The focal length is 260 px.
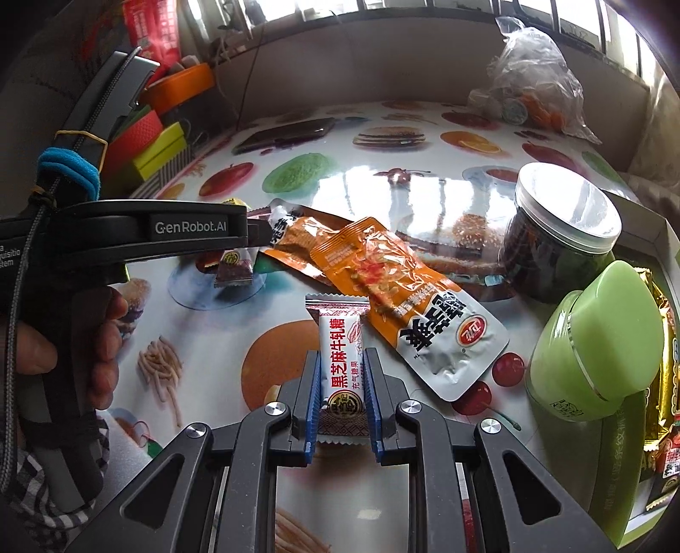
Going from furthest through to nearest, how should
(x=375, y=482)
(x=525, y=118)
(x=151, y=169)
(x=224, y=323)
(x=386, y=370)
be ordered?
(x=151, y=169) > (x=525, y=118) > (x=224, y=323) > (x=386, y=370) > (x=375, y=482)

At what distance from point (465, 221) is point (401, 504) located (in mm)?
182

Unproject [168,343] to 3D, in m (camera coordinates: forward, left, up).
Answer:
(0.161, 0.126, -0.039)

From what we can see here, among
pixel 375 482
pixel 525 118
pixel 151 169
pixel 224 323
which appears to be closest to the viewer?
pixel 375 482

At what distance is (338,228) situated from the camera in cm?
18.3

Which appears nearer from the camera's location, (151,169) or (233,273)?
(233,273)

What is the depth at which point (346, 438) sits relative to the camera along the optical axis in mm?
94

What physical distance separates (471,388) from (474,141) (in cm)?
29.7

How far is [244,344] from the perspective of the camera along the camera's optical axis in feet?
0.486

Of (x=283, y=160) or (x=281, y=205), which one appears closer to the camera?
(x=281, y=205)

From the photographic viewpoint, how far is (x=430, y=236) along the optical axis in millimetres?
171

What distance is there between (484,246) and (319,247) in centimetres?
11.3

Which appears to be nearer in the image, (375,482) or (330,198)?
(375,482)

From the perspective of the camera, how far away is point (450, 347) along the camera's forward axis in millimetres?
118

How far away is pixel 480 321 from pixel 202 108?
71.8cm

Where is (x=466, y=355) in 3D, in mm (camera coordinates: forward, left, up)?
(115, -62, -32)

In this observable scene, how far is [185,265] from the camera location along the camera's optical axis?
21.0 cm

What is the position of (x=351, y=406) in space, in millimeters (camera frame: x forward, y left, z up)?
(97, -5, -46)

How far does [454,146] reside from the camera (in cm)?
25.1

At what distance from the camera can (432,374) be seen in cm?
11.5

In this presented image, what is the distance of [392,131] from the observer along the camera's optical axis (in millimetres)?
302

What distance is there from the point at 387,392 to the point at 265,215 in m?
0.167

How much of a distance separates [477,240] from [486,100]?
0.346 m
